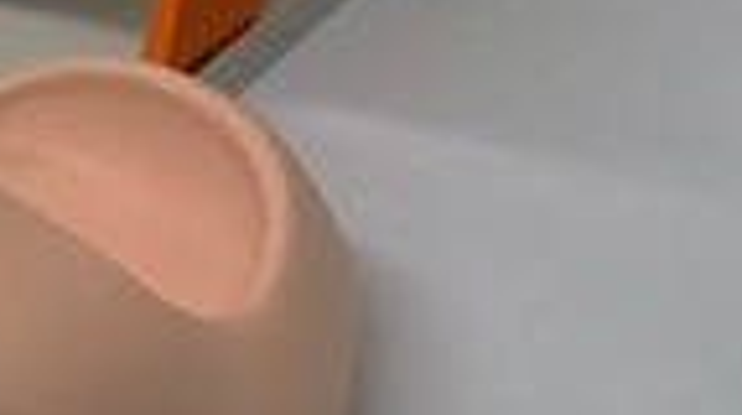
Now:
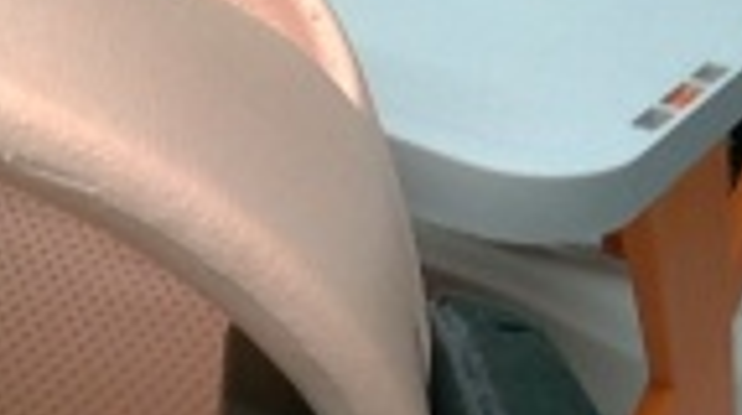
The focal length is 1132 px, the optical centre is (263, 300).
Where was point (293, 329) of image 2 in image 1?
moved
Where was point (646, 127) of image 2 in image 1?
out of view
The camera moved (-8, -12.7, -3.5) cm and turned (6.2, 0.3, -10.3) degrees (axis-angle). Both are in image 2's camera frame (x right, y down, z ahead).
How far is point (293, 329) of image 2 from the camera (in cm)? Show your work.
Match in image 1: it moved, so can't triangulate
Depth by eye ~ 7.6 cm
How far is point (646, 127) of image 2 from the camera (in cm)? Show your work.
Match in image 1: out of view, so can't triangulate
Depth by eye ~ 19.1 cm
